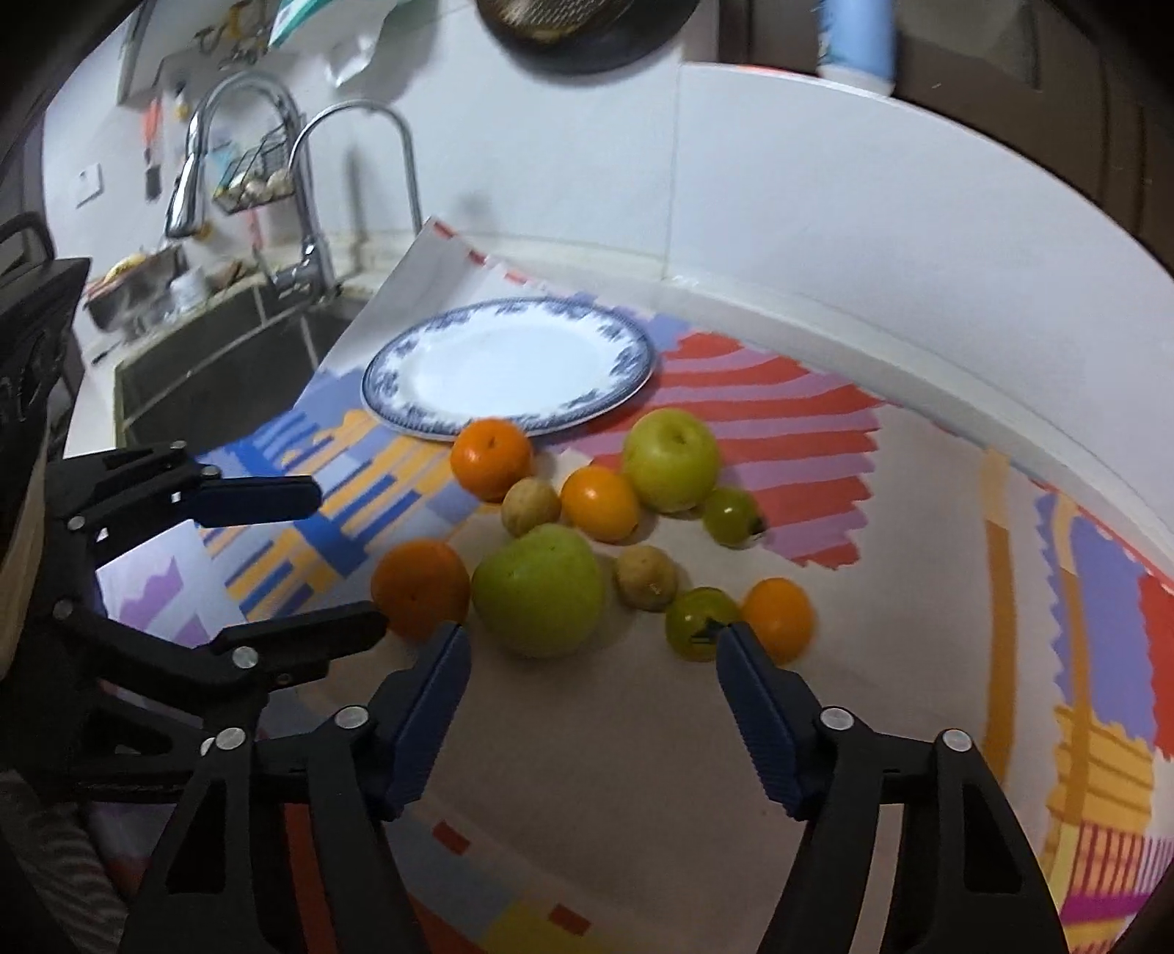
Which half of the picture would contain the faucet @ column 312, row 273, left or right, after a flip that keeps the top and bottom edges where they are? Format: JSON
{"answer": "right"}
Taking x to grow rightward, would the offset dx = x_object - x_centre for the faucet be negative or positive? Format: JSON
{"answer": "negative"}
